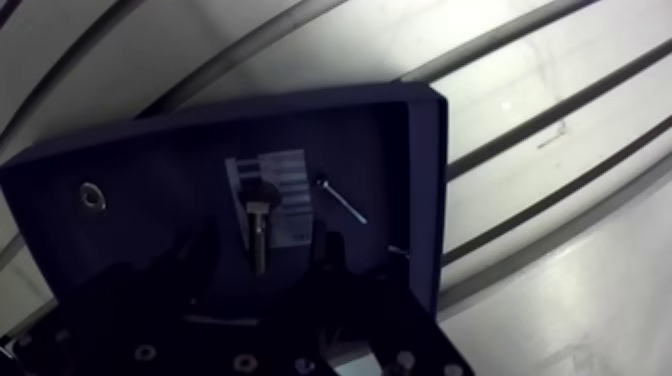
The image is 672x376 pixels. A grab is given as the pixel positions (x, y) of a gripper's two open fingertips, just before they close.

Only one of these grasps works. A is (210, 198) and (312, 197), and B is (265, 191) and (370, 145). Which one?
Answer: A

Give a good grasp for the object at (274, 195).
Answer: [[244, 166], [271, 224]]

